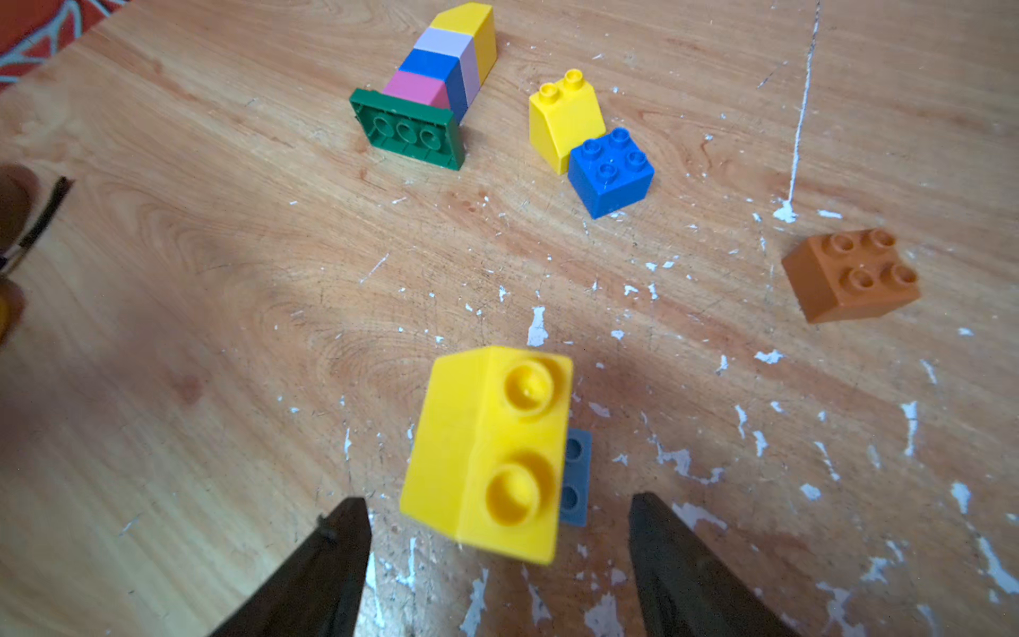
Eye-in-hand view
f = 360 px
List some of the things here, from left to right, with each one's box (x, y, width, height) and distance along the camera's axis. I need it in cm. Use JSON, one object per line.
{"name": "multicolored toy block stack", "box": [350, 2, 147, 167], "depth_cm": 19.2}
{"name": "blue toy block", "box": [399, 48, 69, 75], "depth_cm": 20.6}
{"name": "yellow toy block", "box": [400, 347, 173, 217], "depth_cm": 6.0}
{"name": "yellow toy block", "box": [529, 69, 77, 106], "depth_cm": 19.1}
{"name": "blue toy block", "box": [559, 428, 34, 99], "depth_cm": 13.1}
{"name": "blue toy block", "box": [568, 127, 86, 92], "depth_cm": 17.9}
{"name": "brown toy block", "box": [782, 229, 139, 94], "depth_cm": 14.6}

